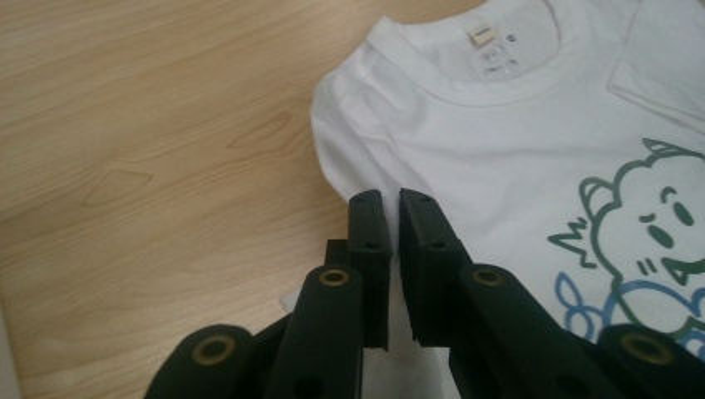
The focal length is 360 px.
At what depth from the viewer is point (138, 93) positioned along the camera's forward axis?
187mm

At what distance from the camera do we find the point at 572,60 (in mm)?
223

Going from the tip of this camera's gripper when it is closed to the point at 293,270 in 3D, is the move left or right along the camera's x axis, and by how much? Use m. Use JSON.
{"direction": "left", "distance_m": 0.036}

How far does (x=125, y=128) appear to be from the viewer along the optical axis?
0.586 ft

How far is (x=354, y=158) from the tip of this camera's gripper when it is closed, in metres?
0.05

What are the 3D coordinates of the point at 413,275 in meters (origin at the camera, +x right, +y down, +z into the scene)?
(0.014, 0.018, 0.084)

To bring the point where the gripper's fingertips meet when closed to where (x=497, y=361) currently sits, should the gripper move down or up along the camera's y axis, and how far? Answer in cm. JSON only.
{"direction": "down", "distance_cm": 1.8}

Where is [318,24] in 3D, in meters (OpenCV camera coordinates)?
(-0.020, -0.106, 0.218)

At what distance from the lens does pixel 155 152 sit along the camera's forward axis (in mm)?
175

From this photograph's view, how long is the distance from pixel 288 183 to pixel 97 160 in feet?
0.30

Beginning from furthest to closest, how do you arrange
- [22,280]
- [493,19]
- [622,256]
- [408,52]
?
[493,19] > [408,52] > [622,256] > [22,280]

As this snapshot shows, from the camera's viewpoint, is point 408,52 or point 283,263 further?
point 408,52

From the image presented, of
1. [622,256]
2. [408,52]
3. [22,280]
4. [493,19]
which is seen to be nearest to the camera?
[22,280]

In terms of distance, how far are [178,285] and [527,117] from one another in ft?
0.64

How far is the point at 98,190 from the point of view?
16.5 cm

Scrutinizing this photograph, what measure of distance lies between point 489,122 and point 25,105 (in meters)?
0.24

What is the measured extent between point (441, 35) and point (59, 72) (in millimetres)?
215

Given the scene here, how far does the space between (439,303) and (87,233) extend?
15.7 centimetres

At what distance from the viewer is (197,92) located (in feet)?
0.63

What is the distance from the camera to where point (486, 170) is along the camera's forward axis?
18.1 centimetres

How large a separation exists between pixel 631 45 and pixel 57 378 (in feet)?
1.15

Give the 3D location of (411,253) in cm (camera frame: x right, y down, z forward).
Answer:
(1.4, 1.3, 8.6)

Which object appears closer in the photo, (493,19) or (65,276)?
(65,276)

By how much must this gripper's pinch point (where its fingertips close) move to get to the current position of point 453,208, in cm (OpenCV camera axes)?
(3.8, -0.2, 5.9)

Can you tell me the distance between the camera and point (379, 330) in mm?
81

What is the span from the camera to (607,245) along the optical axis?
0.568 ft

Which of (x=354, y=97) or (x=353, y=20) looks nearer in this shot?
(x=354, y=97)
